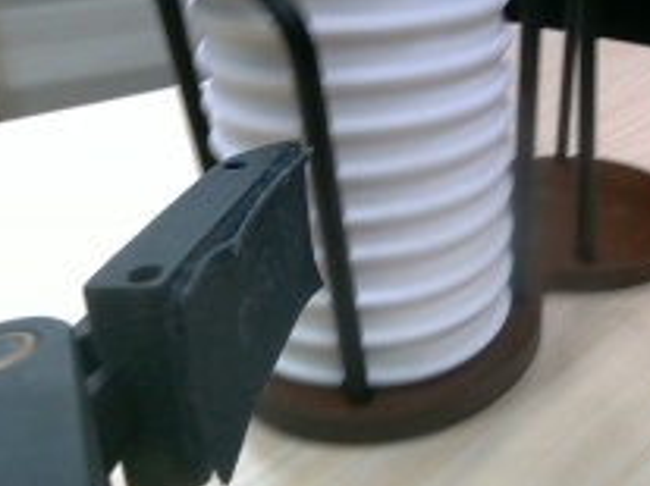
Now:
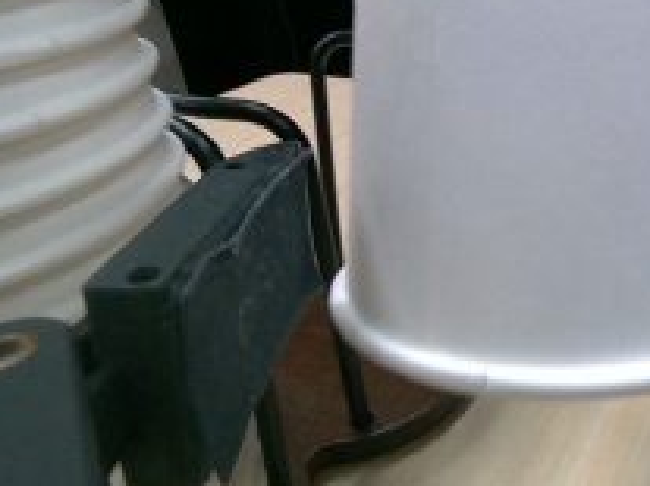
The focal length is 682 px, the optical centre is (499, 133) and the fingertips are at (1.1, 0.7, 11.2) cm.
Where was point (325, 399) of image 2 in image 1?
[554, 233]
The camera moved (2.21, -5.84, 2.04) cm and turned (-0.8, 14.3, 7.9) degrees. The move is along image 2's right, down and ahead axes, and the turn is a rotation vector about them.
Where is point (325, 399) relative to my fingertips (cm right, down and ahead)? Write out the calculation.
Match in image 1: (554, 233)
Lens distortion: small
Without the rotation = (554, 233) rotated by (0.8, -14.3, -7.9) degrees = (396, 227)
Shift in y = 227 - 399 = -172 px
Pixels from centre = 227 - 133 = 94 px
Depth = (focal length * move down - pixels from centre * move ahead) / shift = (682 * (-5.84) - 94 * 2.04) / (-172) = (-3982.88 - 191.76) / (-172) = -4174.64 / (-172) = 24.3 cm
Right of the camera = (x - centre x) * depth / focal length = (325 - 499) * 24.3 / 682 = -6.2 cm
Down from the camera = (y - centre y) * depth / focal length = (399 - 133) * 24.3 / 682 = 9.5 cm
From the fingertips = (right, down, depth) - fingertips = (-6.2, 9.5, 24.3) - (1.1, 0.7, 11.2) = (-7.3, 8.8, 13.1) cm
Is that point where the fingertips would close? no
